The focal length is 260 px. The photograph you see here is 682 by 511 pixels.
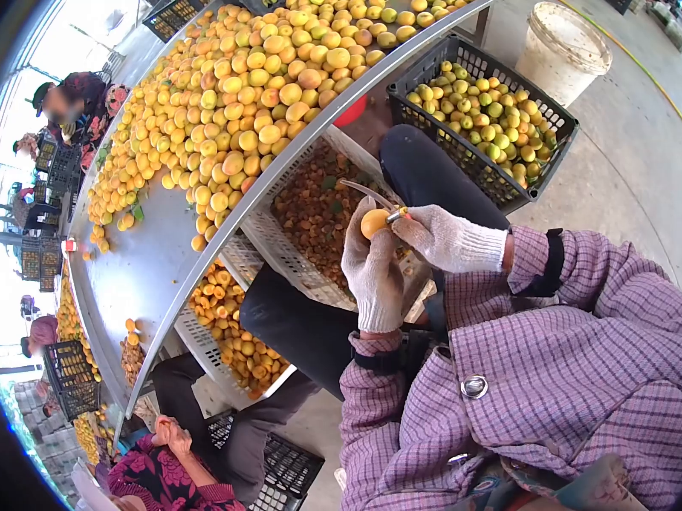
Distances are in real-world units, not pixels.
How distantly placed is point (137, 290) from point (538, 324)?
93.9cm

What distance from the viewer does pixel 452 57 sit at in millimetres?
601

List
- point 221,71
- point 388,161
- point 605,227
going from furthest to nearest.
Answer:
point 605,227 > point 221,71 > point 388,161

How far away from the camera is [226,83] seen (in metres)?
0.431

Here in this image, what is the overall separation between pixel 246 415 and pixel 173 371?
305mm

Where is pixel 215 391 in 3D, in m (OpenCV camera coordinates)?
(-0.600, 0.635, 1.000)

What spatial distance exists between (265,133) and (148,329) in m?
0.673

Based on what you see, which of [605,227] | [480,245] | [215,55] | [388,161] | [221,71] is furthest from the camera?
[605,227]

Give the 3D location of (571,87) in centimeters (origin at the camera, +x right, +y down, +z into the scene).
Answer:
(71.3, -53.2, 44.6)

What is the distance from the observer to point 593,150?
0.564 metres

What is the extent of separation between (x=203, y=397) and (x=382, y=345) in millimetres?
1166

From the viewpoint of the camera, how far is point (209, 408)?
3.293 feet

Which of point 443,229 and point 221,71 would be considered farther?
point 221,71

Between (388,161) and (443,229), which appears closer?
(443,229)

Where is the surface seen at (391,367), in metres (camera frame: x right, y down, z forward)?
(0.068, 0.159, 0.339)

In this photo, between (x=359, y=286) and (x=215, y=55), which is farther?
(x=215, y=55)

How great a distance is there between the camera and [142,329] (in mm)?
663

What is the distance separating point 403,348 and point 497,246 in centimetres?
19.9

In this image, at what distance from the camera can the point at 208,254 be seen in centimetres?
48.3

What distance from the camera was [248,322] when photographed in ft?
1.493

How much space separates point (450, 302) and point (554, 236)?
170mm

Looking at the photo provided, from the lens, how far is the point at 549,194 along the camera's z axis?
65.3 cm

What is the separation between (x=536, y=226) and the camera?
0.680 m
